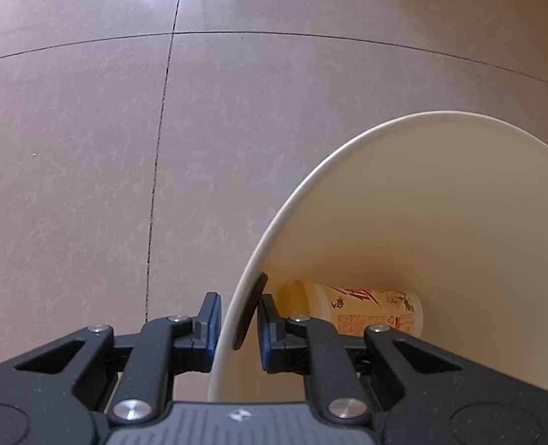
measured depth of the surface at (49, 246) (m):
0.36
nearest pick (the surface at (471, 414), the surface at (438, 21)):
surface at (471, 414)
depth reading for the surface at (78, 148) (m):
0.40
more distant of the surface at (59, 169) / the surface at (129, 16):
surface at (129, 16)
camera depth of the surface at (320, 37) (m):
0.50
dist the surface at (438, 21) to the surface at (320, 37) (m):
0.26
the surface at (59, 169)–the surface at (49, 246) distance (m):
0.10
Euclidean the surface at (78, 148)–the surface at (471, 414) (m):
0.46
